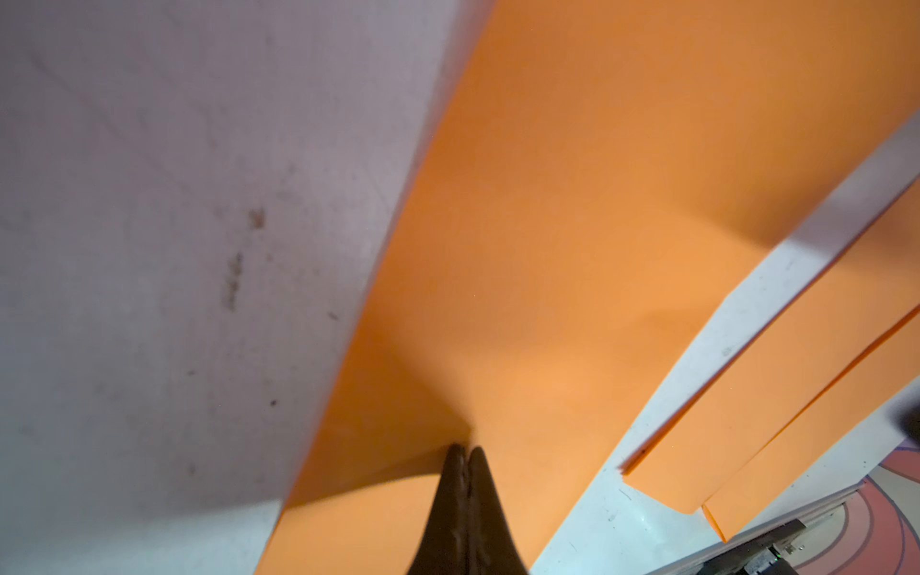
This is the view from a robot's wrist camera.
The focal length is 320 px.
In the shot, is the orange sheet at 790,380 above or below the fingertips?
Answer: above
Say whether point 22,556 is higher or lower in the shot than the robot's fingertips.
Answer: lower
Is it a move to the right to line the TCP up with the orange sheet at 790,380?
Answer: yes
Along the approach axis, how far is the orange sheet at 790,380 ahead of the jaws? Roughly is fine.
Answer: 6 cm
